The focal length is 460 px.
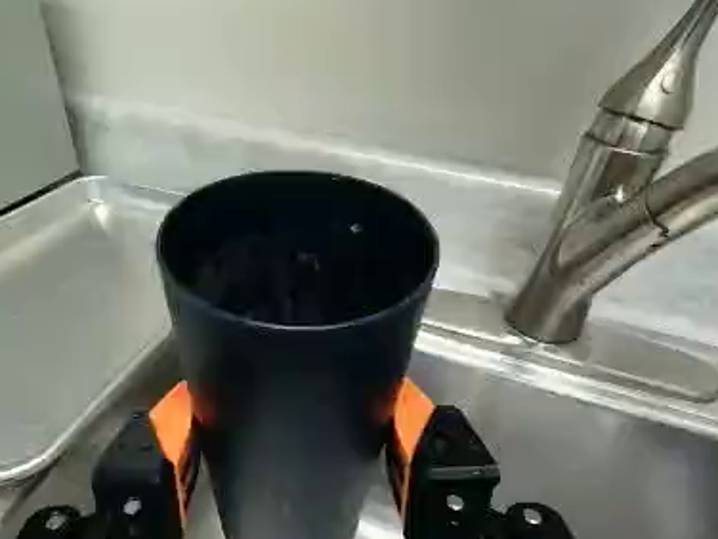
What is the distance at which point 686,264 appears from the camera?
42.0 cm

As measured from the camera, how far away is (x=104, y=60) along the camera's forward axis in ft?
1.526

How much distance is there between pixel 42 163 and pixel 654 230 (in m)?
0.500

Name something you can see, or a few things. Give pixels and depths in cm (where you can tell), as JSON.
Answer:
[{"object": "cup", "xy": [296, 446]}, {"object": "sink", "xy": [558, 465], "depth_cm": 37.4}, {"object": "faucet", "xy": [598, 245], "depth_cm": 30.1}]

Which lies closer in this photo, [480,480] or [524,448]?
[480,480]

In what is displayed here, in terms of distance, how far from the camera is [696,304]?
432 millimetres

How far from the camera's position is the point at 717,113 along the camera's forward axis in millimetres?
387

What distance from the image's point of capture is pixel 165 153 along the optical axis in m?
0.479

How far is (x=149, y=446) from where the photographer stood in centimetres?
12.3

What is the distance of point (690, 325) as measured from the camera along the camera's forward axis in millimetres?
438

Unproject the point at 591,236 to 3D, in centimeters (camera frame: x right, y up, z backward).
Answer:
(13.8, 1.9, -30.5)

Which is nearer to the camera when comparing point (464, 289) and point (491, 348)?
point (491, 348)

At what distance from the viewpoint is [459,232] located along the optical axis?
0.449 metres

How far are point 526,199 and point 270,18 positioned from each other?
0.275 metres

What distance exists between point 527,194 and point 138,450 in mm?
383

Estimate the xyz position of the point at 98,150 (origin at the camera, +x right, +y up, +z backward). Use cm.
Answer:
(-29.6, 13.6, -49.2)

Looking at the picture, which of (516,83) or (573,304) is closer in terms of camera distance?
(573,304)

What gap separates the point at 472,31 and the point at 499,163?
10.9 cm
